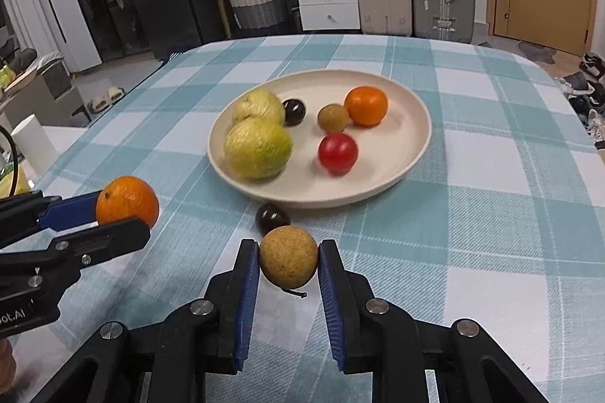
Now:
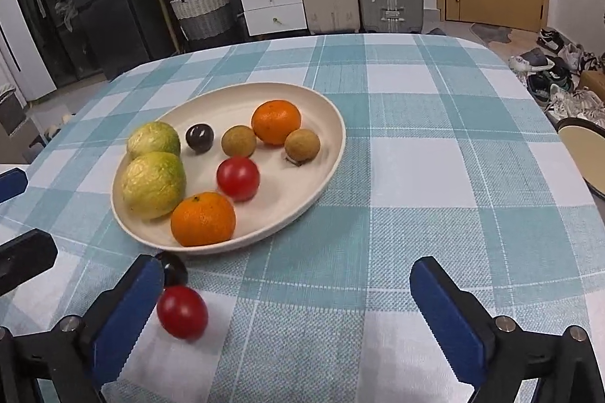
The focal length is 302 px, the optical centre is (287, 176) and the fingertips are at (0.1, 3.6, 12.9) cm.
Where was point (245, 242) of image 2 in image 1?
[345, 201]
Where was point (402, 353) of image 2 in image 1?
[480, 303]
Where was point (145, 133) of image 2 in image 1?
[249, 98]
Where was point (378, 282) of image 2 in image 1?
[456, 244]
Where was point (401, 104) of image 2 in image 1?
[468, 105]
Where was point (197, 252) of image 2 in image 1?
[305, 205]
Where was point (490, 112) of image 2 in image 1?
[541, 121]
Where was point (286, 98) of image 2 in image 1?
[375, 86]
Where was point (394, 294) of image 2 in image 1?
[470, 255]
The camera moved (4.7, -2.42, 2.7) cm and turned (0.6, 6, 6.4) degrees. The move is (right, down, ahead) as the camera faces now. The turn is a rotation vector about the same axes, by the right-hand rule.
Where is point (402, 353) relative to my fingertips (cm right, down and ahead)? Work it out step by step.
In image 1: (480, 303)
Lens distortion: too large to triangulate
Depth by eye ≈ 12.3 cm
Right of the camera ≈ 5.7 cm
Down from the camera ≈ 8.8 cm
Offset = (right, down, depth) − fingertips = (5.7, 8.8, 12.3) − (0.1, 3.6, 12.9) = (5.6, 5.2, -0.6) cm
If I closed now, would that point be between the fingertips? no
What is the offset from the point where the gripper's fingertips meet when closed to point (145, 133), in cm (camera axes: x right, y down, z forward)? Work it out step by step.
In image 1: (249, 98)
Lens distortion: too large to triangulate
Depth by eye ≈ 22.3 cm
Right of the camera ≈ -11.5 cm
Down from the camera ≈ -3.5 cm
Offset = (right, down, depth) − fingertips = (-11.5, -3.5, 22.3) − (0.1, 3.6, 12.9) = (-11.6, -7.1, 9.4) cm
If I closed now, would that point be between the fingertips? no
